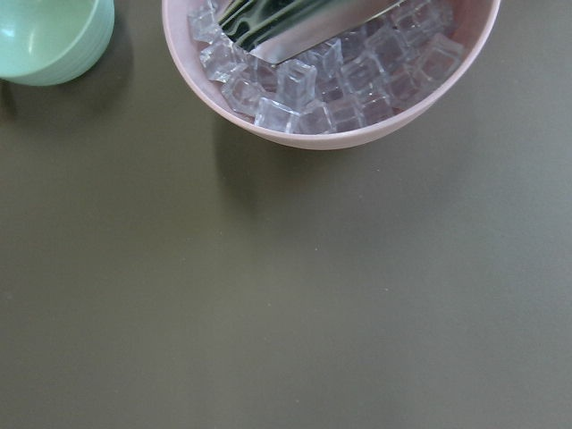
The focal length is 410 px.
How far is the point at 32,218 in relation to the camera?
1.169ft

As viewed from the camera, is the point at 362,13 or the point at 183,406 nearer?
the point at 362,13

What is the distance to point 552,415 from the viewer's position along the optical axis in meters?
0.263

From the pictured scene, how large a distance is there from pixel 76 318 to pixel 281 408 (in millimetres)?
179

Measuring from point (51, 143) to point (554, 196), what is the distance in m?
0.405

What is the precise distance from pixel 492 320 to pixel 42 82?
39.8 cm

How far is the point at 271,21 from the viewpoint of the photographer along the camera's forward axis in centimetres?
26.2

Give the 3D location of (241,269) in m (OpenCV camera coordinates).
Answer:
(-0.035, 0.043, 0.316)

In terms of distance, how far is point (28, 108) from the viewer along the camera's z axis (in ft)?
1.237

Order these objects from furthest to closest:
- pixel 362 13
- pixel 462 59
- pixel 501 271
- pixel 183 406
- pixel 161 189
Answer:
pixel 161 189, pixel 183 406, pixel 501 271, pixel 362 13, pixel 462 59

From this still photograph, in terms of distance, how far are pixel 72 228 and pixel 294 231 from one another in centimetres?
18.9

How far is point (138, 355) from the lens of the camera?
0.319 m

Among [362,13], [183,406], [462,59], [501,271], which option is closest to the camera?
[462,59]

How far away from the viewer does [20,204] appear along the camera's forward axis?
0.361m

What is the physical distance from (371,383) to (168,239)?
0.187 metres

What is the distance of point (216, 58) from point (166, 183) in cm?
11.4

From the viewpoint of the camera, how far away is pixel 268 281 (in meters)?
0.311

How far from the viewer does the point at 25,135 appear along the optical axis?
0.372 metres

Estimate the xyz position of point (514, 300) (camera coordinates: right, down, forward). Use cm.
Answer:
(15.4, 5.9, 27.9)

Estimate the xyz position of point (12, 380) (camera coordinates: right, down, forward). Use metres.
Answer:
(-0.224, 0.136, 0.334)

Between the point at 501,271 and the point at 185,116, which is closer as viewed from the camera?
the point at 501,271

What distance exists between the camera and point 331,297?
301mm

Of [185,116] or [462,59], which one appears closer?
[462,59]
